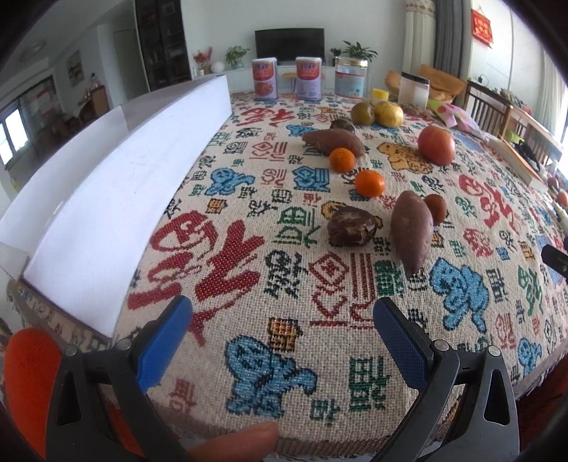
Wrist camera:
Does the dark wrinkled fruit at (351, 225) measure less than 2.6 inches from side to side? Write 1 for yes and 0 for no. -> 1
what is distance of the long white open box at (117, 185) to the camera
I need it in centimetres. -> 14.1 centimetres
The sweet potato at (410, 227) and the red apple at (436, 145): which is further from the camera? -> the red apple
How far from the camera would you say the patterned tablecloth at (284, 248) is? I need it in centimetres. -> 18.1 centimetres
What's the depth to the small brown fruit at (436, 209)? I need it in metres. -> 0.173 metres
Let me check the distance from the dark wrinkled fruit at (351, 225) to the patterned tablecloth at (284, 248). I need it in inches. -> 2.3 inches
